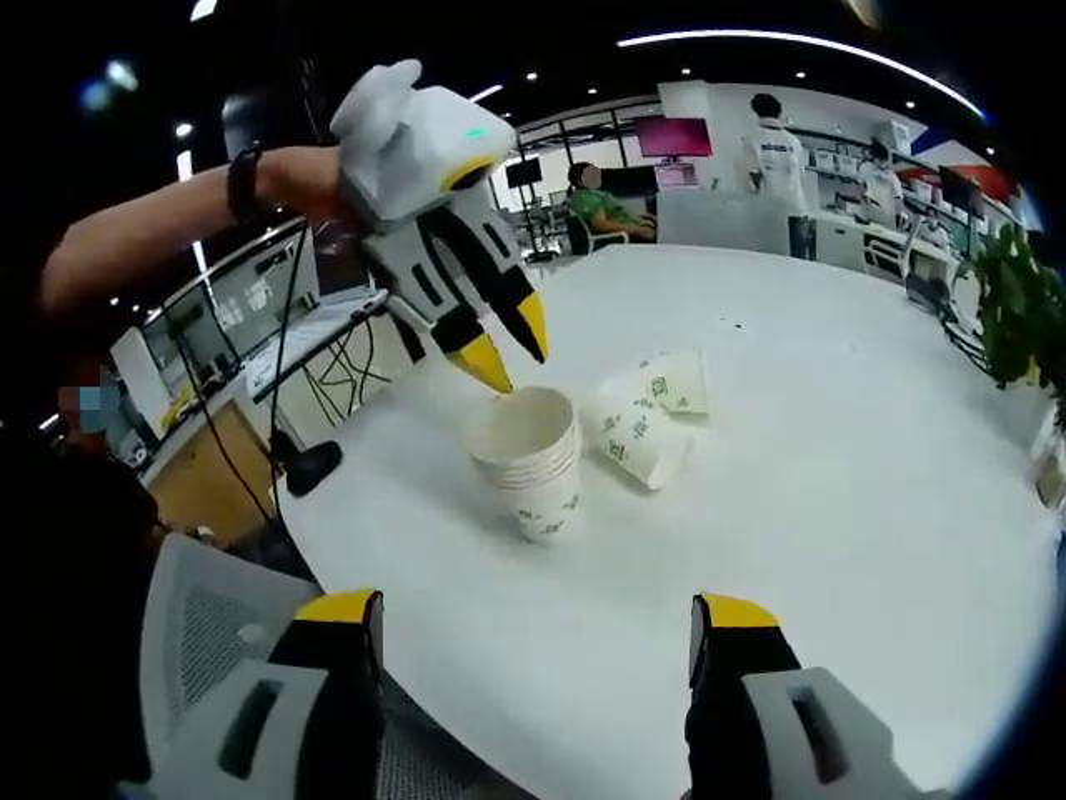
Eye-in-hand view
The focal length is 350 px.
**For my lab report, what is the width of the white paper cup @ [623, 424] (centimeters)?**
6.0 centimeters

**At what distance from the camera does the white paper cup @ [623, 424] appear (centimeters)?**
27.6 centimeters

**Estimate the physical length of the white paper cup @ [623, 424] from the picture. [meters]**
0.093 meters

